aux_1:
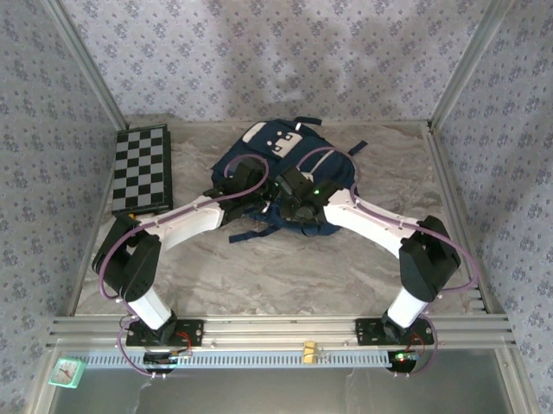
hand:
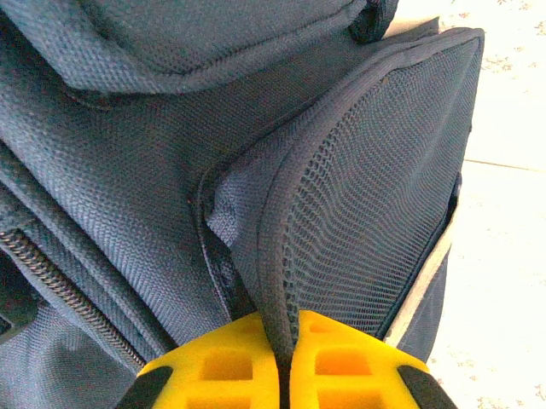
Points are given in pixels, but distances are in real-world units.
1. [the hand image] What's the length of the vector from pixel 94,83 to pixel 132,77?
0.008 m
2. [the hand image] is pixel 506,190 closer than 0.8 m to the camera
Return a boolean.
true
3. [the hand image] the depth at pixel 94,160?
0.078 m
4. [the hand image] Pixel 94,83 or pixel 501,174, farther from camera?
pixel 501,174
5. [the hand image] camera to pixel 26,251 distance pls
0.085 m
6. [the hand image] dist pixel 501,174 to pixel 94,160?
0.742 m
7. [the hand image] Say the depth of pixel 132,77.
0.071 m
